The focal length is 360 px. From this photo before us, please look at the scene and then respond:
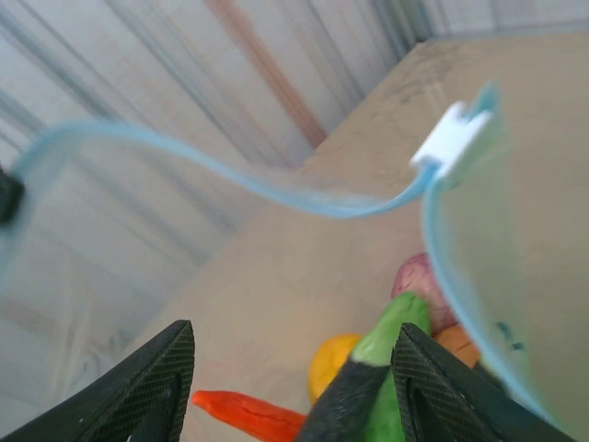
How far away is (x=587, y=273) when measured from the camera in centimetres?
25.8

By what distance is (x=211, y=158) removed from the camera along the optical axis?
580 mm

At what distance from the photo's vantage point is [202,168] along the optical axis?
57.9 cm

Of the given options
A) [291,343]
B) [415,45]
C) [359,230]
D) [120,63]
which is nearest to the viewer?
[291,343]

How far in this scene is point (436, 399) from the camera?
0.069 meters

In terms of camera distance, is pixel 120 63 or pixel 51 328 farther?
pixel 51 328

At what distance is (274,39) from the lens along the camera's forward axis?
0.562 meters

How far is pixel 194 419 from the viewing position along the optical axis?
0.385m

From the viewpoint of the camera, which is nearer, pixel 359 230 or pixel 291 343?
pixel 291 343

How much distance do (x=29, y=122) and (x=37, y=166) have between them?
0.182ft

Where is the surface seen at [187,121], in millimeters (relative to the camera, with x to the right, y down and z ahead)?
(-158, -147, 544)

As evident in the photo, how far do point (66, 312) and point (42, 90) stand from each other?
12.82 inches

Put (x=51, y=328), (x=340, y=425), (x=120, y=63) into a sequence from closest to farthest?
(x=340, y=425) < (x=120, y=63) < (x=51, y=328)

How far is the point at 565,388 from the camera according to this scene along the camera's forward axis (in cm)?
22.7

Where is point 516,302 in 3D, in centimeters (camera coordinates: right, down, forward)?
(17.1, 6.4, 27.4)

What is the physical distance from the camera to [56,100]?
0.461 meters

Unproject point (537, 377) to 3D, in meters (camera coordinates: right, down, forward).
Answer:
(0.162, 0.105, 0.238)

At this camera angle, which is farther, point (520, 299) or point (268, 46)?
point (268, 46)

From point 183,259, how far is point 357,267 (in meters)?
0.344

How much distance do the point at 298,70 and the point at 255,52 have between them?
80 millimetres

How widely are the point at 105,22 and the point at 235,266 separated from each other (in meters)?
0.359

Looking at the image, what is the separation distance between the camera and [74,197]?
50.8 cm

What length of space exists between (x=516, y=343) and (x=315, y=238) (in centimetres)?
24.7
